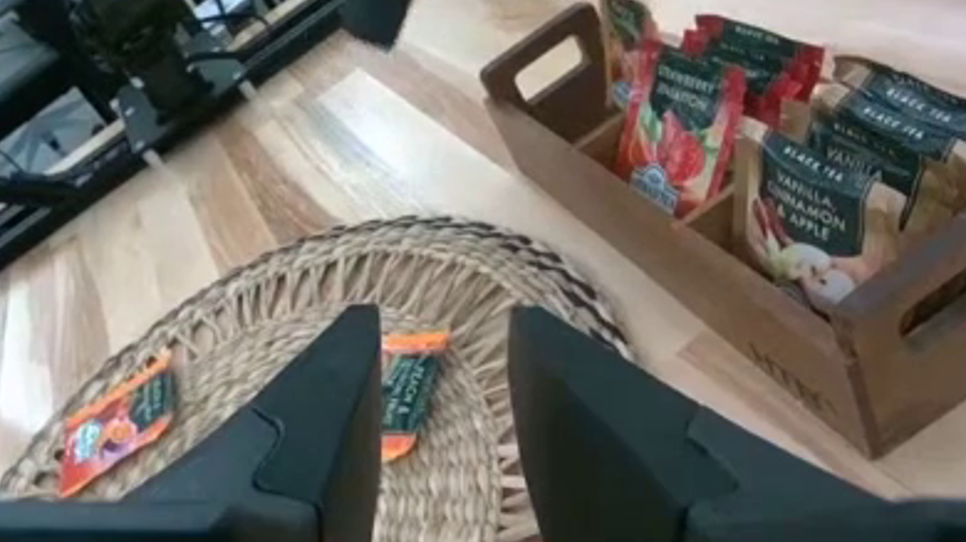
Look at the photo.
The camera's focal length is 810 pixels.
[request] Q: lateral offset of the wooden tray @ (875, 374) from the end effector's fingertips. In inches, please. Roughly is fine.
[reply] right by 5
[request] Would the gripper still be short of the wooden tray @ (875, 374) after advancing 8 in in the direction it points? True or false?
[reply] false
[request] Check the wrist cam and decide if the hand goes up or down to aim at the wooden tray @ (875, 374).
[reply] down
